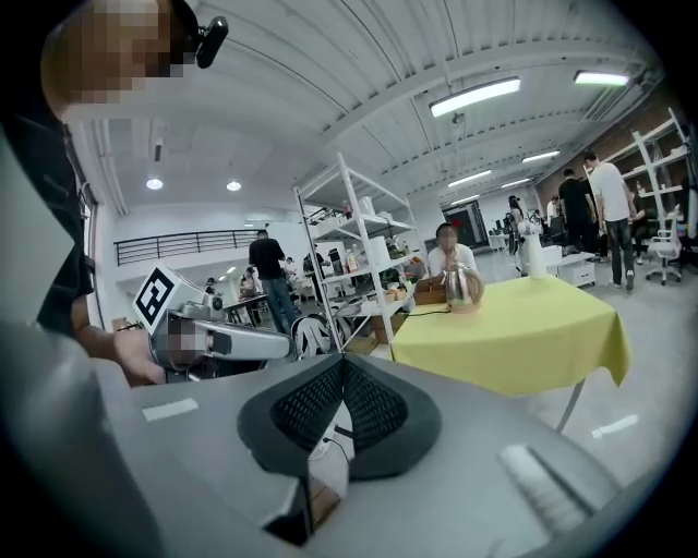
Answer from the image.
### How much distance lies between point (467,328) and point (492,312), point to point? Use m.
approximately 0.15 m

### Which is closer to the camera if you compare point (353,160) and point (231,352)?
point (231,352)

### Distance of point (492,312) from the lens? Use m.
approximately 0.52 m

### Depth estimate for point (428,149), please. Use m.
approximately 2.63 m

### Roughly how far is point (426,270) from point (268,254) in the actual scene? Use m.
approximately 2.62 m

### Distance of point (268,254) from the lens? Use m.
approximately 2.32 m

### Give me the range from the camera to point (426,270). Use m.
approximately 2.75 m

